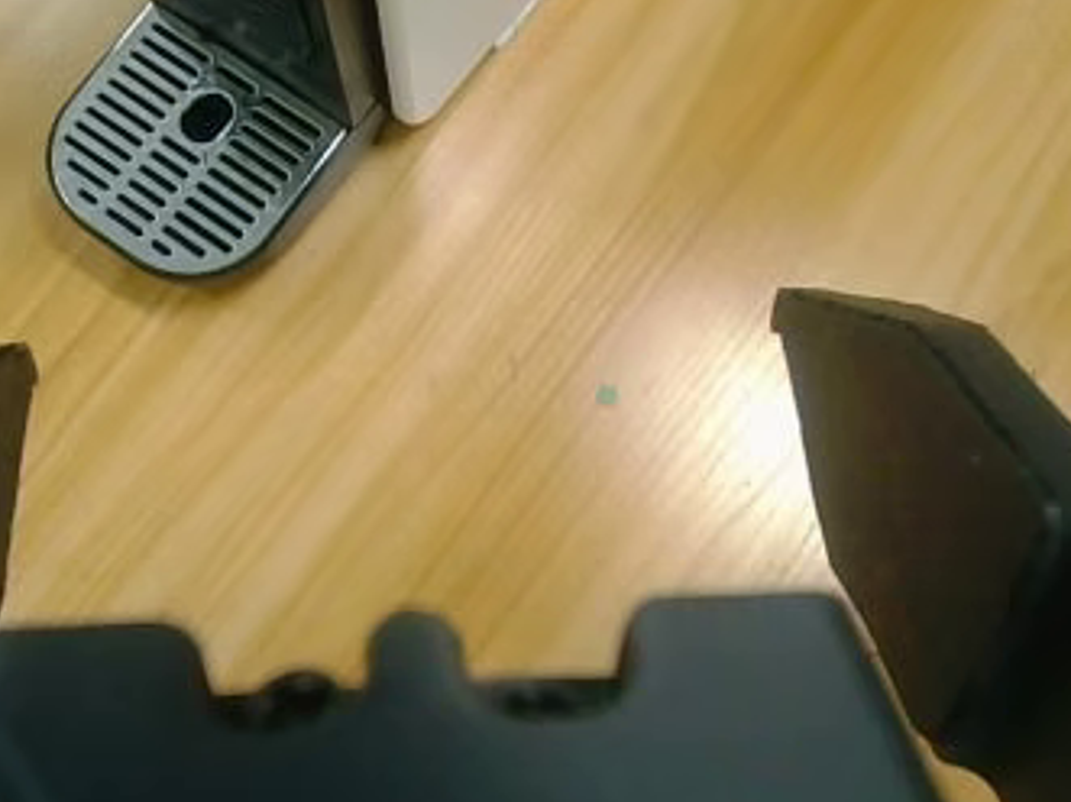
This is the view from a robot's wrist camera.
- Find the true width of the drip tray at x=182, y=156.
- 0.08 metres
